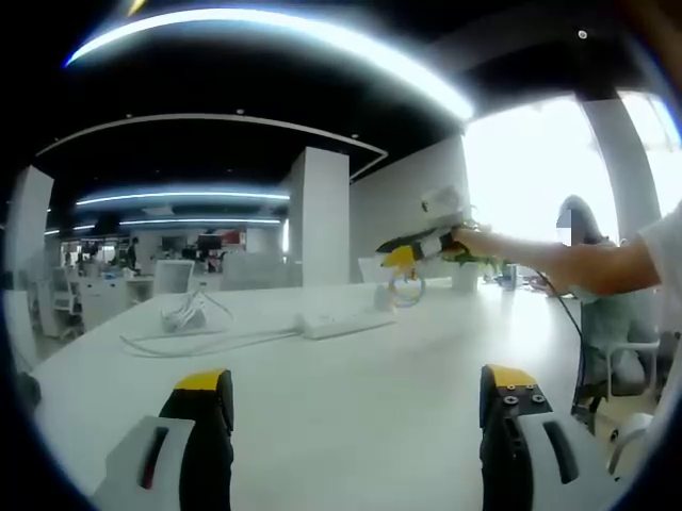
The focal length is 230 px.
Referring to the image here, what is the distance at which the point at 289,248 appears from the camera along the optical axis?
3.495 metres

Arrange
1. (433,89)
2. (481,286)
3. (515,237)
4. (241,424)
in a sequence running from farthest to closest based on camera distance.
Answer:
(433,89) > (481,286) > (515,237) > (241,424)

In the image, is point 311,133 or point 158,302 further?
point 311,133

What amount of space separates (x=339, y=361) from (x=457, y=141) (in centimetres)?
284.7

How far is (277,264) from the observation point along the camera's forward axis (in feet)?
4.141

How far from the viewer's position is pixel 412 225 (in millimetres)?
2986

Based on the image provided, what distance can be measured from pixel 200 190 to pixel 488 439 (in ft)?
17.009

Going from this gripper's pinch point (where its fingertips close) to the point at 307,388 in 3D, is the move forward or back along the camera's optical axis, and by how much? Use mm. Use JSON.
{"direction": "forward", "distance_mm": 81}

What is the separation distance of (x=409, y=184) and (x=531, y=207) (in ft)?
5.712

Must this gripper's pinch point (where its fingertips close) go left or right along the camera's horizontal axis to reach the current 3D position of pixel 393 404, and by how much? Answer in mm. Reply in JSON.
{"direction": "right", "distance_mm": 41}

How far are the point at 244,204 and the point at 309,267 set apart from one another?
267.8 centimetres

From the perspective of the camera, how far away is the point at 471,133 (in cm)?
201.3

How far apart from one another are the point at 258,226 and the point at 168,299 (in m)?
4.427

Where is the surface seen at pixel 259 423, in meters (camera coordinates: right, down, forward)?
(-0.073, 0.125, 0.140)

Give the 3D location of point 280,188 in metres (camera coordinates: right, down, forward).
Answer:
(-1.459, -1.665, 4.365)

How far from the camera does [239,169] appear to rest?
11.191 feet

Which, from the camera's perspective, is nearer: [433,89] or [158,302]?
[158,302]

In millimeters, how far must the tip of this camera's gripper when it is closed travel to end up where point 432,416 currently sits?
104

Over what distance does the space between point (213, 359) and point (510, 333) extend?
1.556 feet

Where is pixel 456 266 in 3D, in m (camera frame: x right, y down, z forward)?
(0.494, -0.009, 0.972)

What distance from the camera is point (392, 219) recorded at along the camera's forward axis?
3.324 meters

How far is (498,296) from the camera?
0.698 meters

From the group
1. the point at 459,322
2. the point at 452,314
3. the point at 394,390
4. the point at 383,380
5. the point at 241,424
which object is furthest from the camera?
the point at 452,314

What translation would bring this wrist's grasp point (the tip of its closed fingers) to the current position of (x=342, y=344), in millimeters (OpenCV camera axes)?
(-10, 66, 210)

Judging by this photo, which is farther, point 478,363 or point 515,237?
point 515,237

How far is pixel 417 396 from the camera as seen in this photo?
0.604 feet

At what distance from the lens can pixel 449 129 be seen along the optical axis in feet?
7.250
